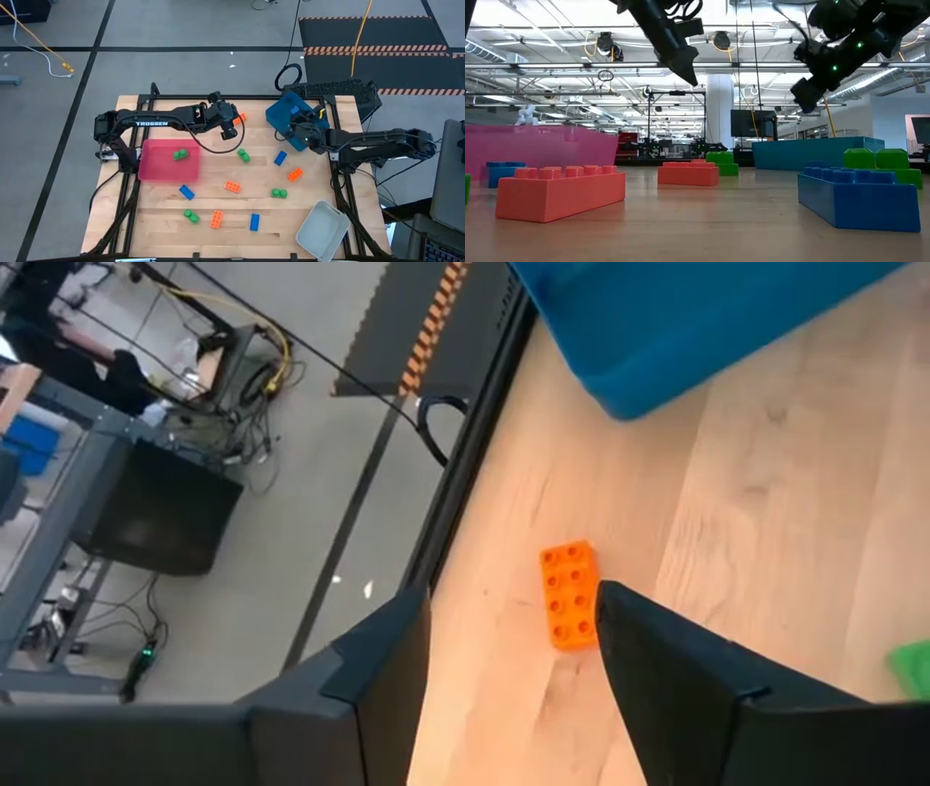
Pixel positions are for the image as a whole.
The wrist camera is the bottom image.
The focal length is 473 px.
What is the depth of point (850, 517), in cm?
24.4
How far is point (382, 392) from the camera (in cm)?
190.8
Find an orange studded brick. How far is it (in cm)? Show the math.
Pixel: (571, 595)
Edges: (566, 543), (578, 650)
Size in the image = sqrt((578 - 566)**2 + (650 - 543)**2) = 108 px
Physical size ~ 6.6 cm
Depth = focal length * physical size / size in the image = 473 * 6.6 / 108 = 28.9 cm
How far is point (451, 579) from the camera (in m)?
0.365
